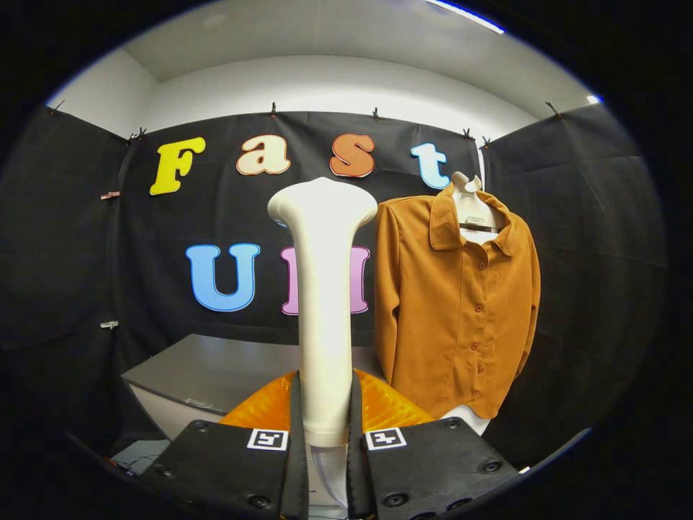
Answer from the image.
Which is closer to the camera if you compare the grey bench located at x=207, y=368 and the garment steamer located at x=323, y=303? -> The garment steamer
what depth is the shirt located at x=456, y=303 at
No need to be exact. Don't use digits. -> Four hundred twenty-six millimetres
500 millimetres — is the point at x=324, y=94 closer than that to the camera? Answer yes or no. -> No
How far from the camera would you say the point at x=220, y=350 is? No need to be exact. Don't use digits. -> Four hundred seventy-three millimetres
